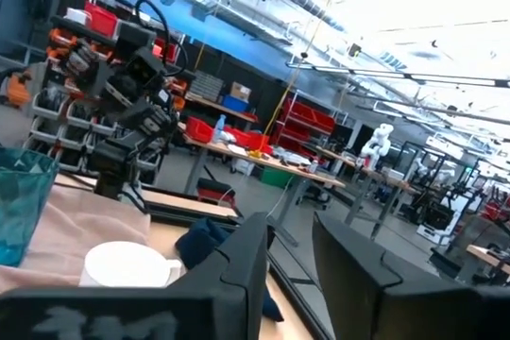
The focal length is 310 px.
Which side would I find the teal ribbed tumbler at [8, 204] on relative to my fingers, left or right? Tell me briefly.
Hmm, left.

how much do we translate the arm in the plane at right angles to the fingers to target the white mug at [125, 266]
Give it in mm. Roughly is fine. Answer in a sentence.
Adjust 148 mm left and 144 mm down.

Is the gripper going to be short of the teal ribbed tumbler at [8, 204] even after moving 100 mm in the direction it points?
Yes.

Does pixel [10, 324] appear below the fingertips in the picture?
Yes.

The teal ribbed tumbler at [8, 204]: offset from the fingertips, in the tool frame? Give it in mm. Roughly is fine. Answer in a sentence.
It's 328 mm left, 117 mm down and 248 mm forward in the gripper's frame.

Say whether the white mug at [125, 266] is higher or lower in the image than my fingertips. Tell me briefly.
The white mug at [125, 266] is lower in the image.

